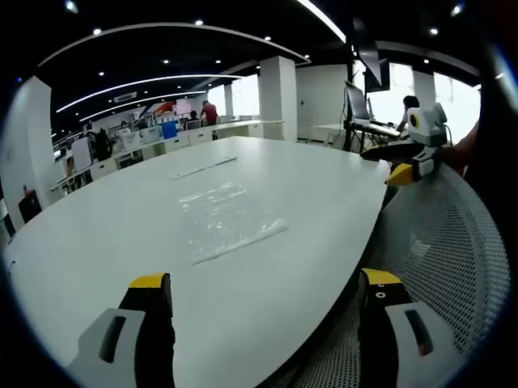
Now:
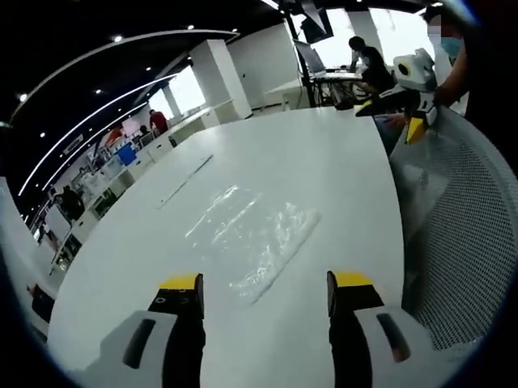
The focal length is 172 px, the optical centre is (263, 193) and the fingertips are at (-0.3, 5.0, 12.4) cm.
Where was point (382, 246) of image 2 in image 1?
[326, 271]
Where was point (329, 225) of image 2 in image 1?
[291, 237]
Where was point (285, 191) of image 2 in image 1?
[273, 201]
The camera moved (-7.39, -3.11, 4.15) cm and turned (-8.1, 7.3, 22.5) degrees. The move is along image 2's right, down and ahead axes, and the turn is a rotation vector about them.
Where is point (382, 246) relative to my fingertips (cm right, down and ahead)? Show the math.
Same point in image 1: (326, 271)
Lens distortion: too large to triangulate
Estimated depth ≈ 18.3 cm
Right of the camera ≈ 16.2 cm
Down from the camera ≈ 7.2 cm
Offset = (right, down, depth) − fingertips = (16.2, 7.2, 18.3) − (-0.3, 5.0, 12.4) = (16.5, 2.2, 5.9) cm
Would closing now pinch that exact spot? no
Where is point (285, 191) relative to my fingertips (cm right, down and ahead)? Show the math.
Same point in image 1: (273, 201)
Lens distortion: small
With the camera's turn undone = (273, 201) rotated by (8.1, -7.3, -22.5) degrees = (249, 177)
Shift in x = 249 − 285 = -36 px
Pixels from centre = 249 − 263 = -14 px
Depth = (focal length × move right − pixels from centre × move ahead) / shift = (172 × (-7.39) − (-14) × 4.15) / (-36) = (-1271.08 − (-58.1)) / (-36) = -1212.98 / (-36) = 33.7 cm
Right of the camera = (x − centre x) × depth / focal length = (285 − 263) × 33.7 / 172 = 4.3 cm
Down from the camera = (y − centre y) × depth / focal length = (191 − 193) × 33.7 / 172 = -0.4 cm
Offset = (right, down, depth) − fingertips = (4.3, -0.4, 33.7) − (-0.3, 5.0, 12.4) = (4.6, -5.4, 21.3) cm
Would closing now pinch that exact spot? no
